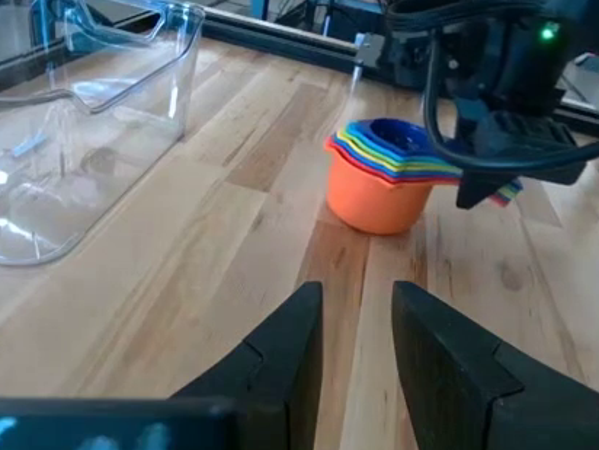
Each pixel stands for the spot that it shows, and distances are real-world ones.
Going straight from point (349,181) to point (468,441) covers 29 cm.
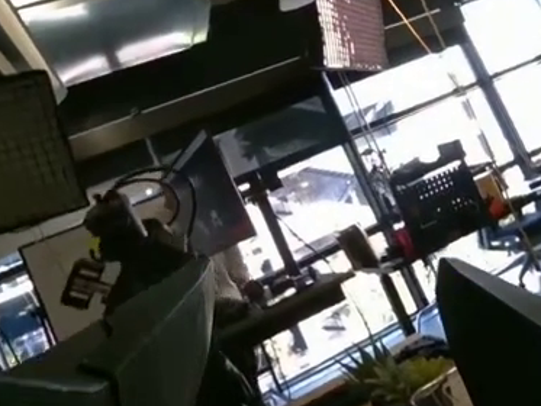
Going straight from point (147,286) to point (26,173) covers 160 cm.
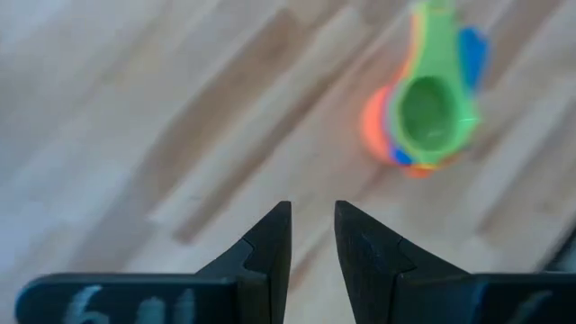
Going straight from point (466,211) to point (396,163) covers 14 cm.
